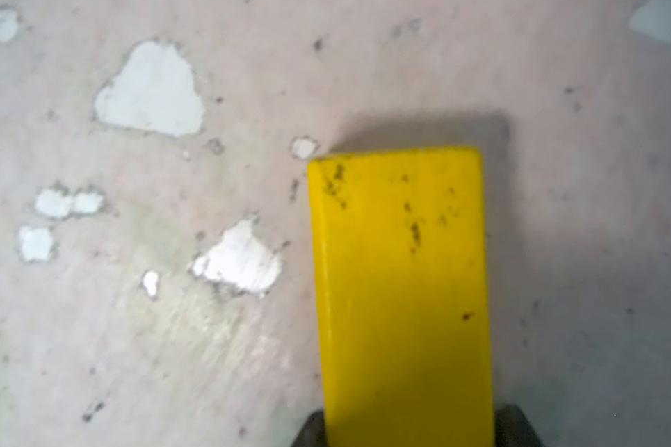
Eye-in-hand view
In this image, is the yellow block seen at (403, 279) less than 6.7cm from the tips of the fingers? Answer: yep
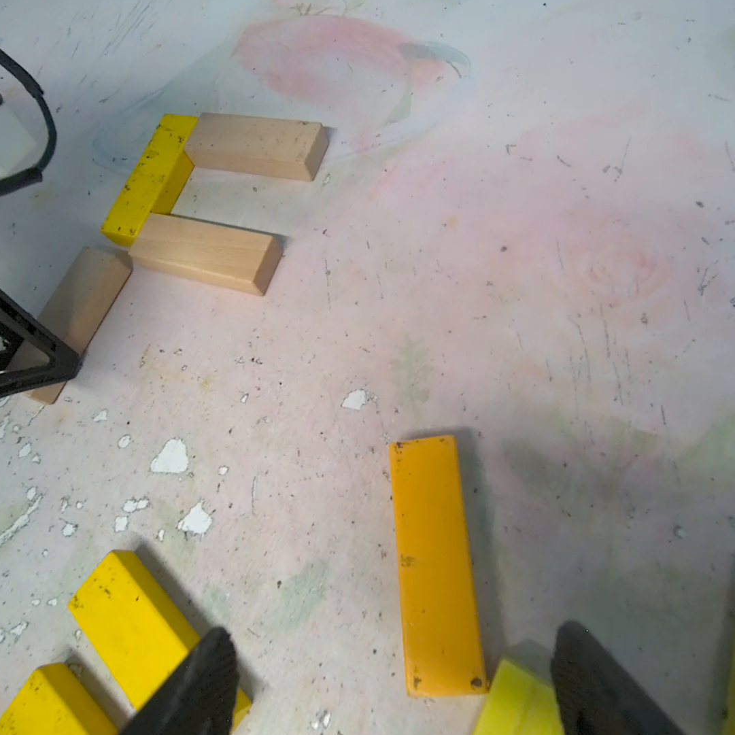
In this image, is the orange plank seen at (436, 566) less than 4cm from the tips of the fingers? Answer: nope
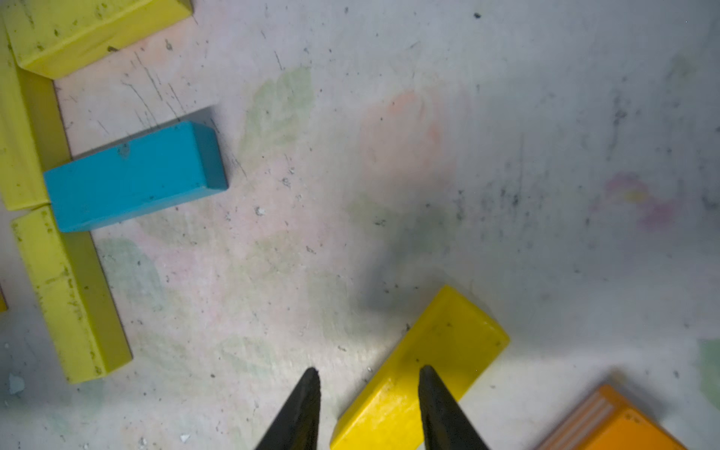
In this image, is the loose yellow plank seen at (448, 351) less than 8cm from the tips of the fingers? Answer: yep
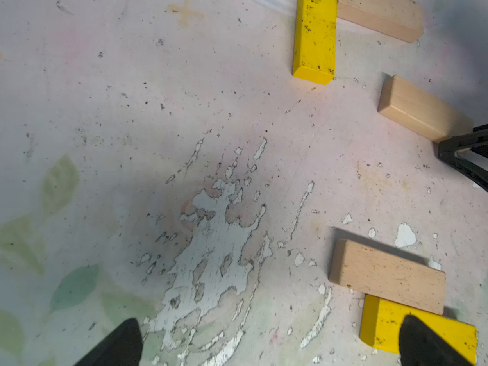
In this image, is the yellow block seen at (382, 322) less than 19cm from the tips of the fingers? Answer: yep
